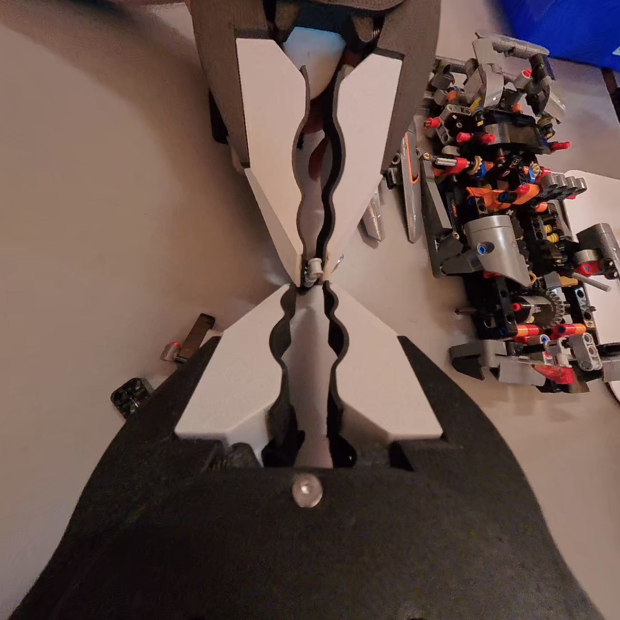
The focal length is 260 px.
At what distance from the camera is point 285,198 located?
119 millimetres

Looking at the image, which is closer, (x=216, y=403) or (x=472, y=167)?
(x=216, y=403)

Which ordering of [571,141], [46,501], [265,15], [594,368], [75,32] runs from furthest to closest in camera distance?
[571,141], [75,32], [594,368], [46,501], [265,15]

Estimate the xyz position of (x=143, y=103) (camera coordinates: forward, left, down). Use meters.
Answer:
(0.181, 0.116, -0.144)

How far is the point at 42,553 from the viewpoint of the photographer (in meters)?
0.12

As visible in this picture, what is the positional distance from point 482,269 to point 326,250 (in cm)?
10.6

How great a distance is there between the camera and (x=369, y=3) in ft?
0.30

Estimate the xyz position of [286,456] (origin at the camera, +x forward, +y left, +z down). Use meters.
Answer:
(0.145, 0.013, 0.082)

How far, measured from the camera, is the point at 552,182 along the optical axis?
0.16m

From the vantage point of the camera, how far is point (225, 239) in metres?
0.17

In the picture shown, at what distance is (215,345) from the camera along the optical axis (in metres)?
0.09

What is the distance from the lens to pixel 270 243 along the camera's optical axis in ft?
0.57

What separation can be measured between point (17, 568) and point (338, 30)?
0.26 m

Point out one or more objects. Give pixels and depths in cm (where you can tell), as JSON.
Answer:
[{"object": "table", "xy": [100, 201], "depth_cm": 15.8}, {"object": "half-built model", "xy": [523, 241]}]

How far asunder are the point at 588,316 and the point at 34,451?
0.34m

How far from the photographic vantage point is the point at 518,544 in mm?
46

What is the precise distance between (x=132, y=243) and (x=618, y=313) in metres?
0.37

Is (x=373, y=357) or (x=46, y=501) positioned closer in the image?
(x=373, y=357)
